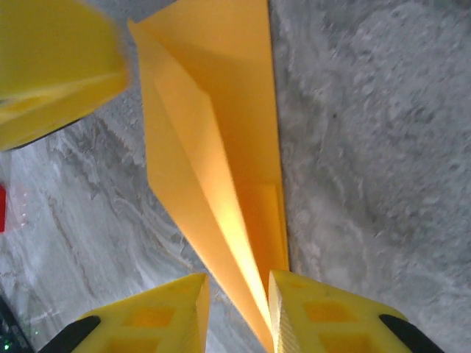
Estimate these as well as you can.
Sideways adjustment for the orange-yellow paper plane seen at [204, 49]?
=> left 0.017 m
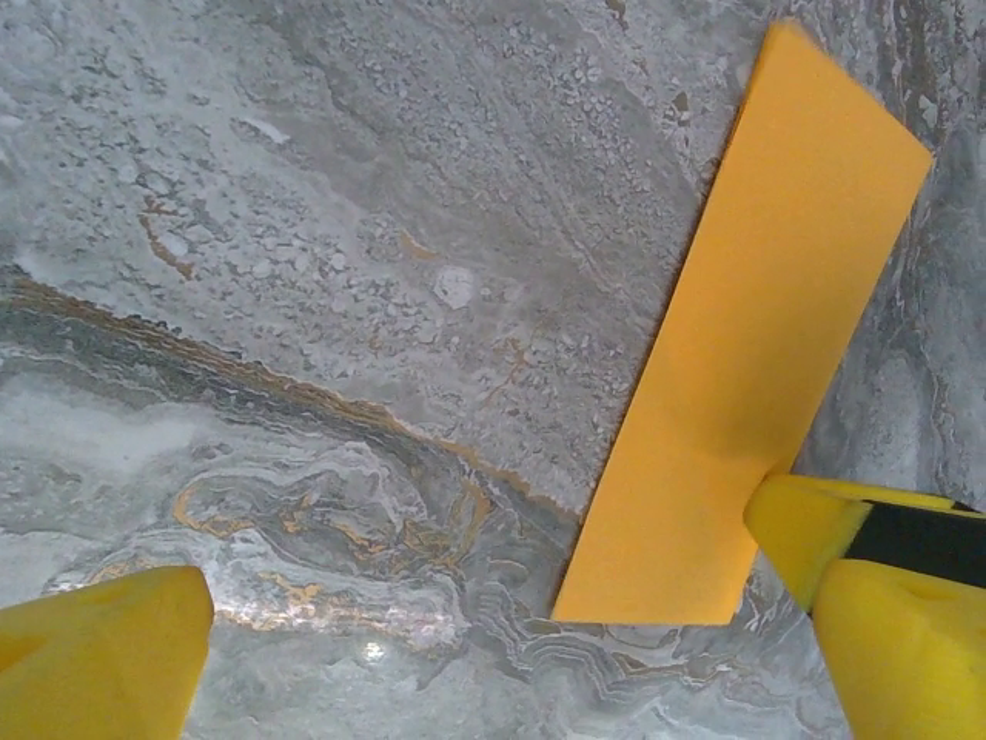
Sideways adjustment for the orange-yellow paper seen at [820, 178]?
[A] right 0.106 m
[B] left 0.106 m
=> A
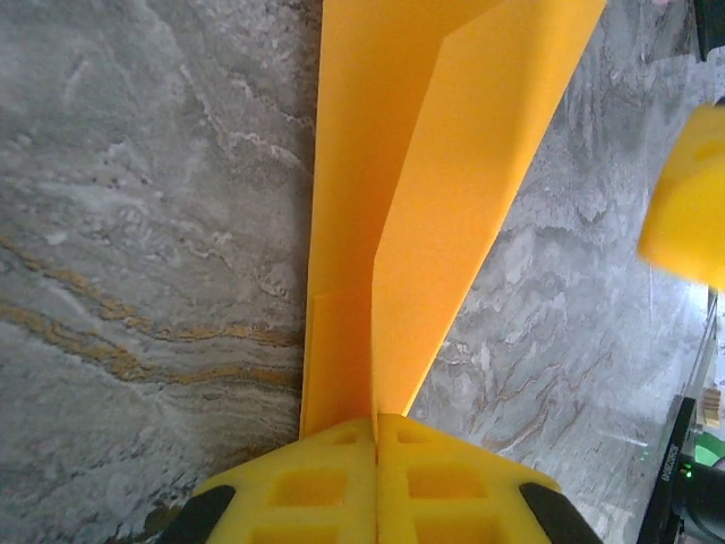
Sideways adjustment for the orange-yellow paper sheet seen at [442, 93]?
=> right 0.016 m
